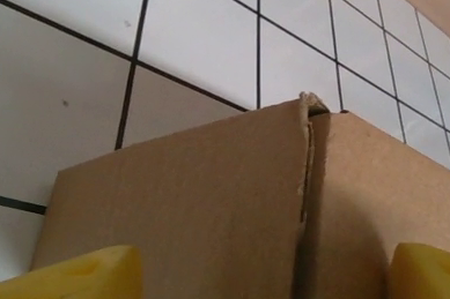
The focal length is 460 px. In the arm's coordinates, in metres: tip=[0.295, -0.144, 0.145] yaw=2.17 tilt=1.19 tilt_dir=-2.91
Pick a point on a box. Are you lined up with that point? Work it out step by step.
Box: pixel (267, 216)
Spot straight below the gripper: (266, 269)
Error right in the picture ≈ -0.005 m
Error up in the picture ≈ 0.008 m
Picture right, in the arm's axes = (cos(yaw), sin(yaw)) = (cos(2.17), sin(2.17)) = (-0.564, 0.826)
Picture up, in the arm's axes = (-sin(yaw), cos(yaw)) = (-0.826, -0.564)
Move = error right * picture right + error up * picture up = -0.005 * (-0.564, 0.826) + 0.008 * (-0.826, -0.564) = (-0.004, -0.009) m
New position = tip + move = (0.295, -0.144) + (-0.004, -0.009) = (0.291, -0.153) m
Distance to move = sqrt((-0.004)^2 + (-0.009)^2) = 0.010 m
Lined up (within 0.02 m)? 0.010 < 0.02, so yes
